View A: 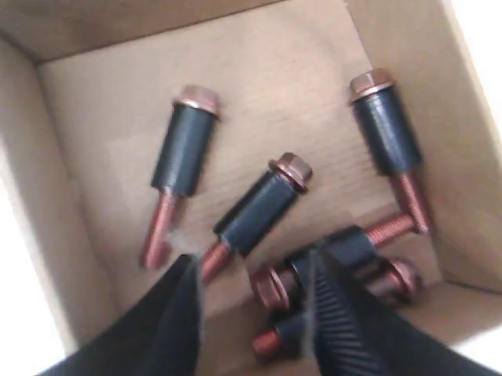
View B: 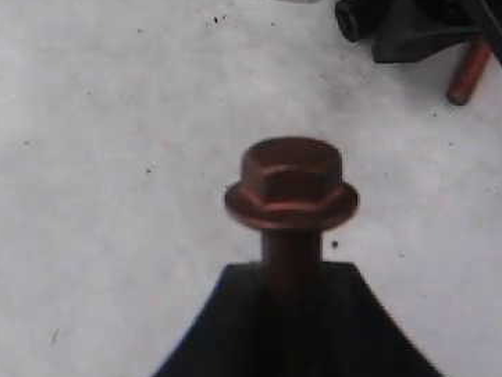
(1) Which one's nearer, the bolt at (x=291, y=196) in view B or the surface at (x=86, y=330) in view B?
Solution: the bolt at (x=291, y=196) in view B
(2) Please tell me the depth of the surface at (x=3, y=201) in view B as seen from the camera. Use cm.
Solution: about 25.1 centimetres
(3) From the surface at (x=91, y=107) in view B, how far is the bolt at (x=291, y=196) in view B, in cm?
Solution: about 17.6 centimetres
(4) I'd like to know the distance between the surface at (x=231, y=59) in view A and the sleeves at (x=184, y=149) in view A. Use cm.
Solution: about 4.7 centimetres
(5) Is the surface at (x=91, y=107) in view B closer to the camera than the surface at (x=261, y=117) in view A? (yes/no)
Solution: no
